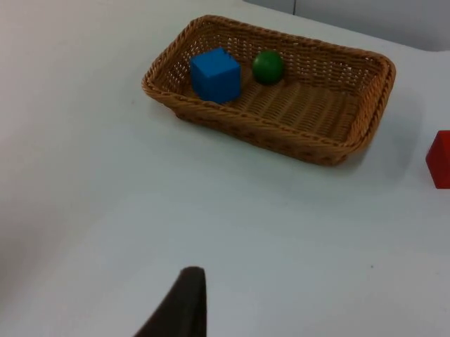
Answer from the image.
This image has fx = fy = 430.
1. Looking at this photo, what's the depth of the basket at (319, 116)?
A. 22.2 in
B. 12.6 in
A. 22.2 in
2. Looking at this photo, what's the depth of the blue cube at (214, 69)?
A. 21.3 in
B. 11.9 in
A. 21.3 in
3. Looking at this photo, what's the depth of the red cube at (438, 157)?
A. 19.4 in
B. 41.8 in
A. 19.4 in
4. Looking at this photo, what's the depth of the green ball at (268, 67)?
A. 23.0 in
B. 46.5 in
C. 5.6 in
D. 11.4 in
A. 23.0 in
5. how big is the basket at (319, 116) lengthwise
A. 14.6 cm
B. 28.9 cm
B. 28.9 cm
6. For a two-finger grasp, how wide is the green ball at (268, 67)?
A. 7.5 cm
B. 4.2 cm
B. 4.2 cm
